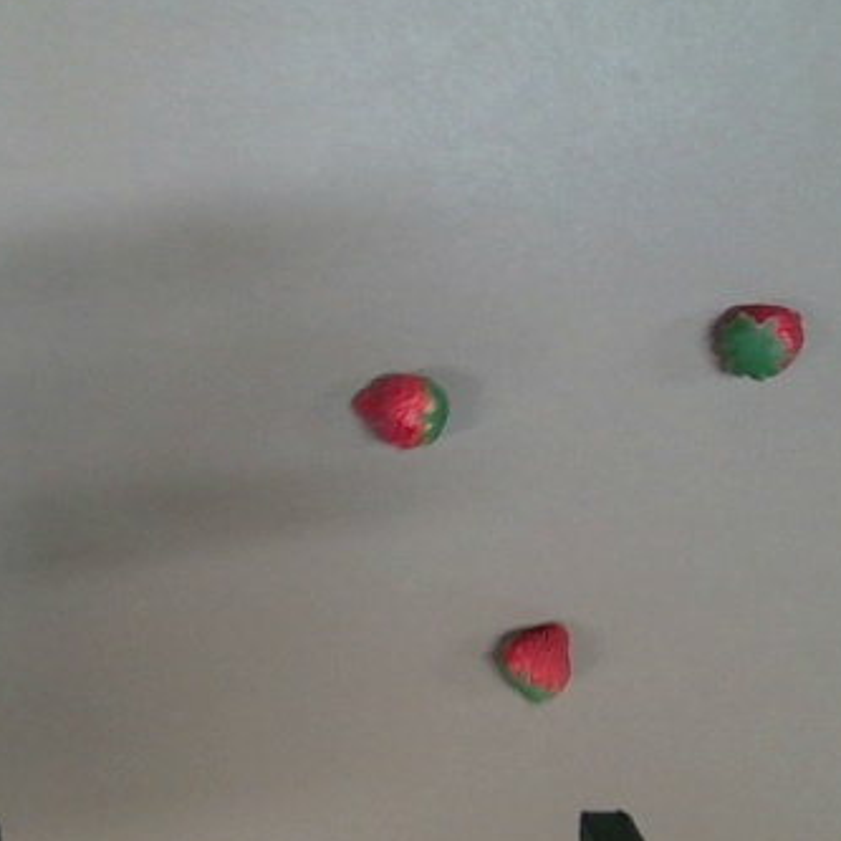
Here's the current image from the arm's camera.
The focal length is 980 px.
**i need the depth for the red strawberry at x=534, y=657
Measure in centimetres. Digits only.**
44.8

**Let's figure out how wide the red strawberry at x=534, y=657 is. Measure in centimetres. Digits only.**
3.1

